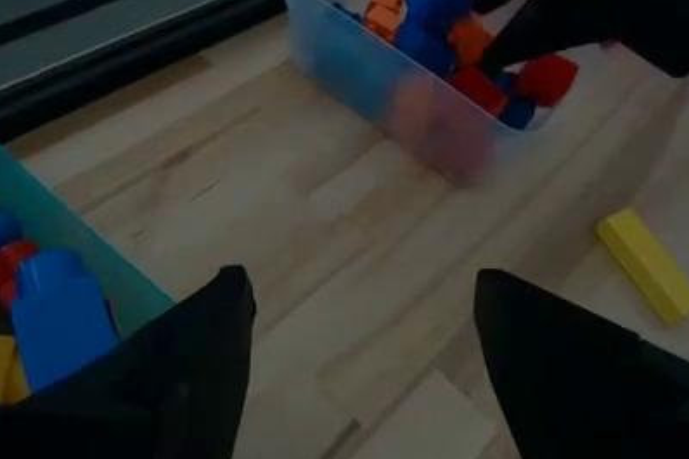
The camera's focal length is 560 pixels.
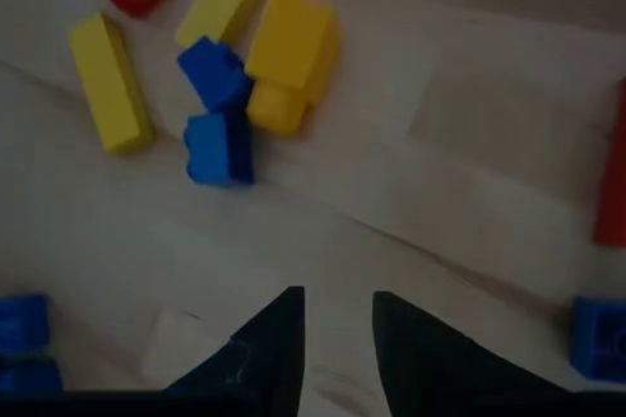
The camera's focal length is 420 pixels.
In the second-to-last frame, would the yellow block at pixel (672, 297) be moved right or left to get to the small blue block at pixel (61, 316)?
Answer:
left
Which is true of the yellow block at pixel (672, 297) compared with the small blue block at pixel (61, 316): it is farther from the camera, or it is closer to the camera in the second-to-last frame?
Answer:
farther
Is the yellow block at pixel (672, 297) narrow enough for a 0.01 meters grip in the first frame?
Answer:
no
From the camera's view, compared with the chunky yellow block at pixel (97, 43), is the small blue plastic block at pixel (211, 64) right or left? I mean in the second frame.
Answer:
right
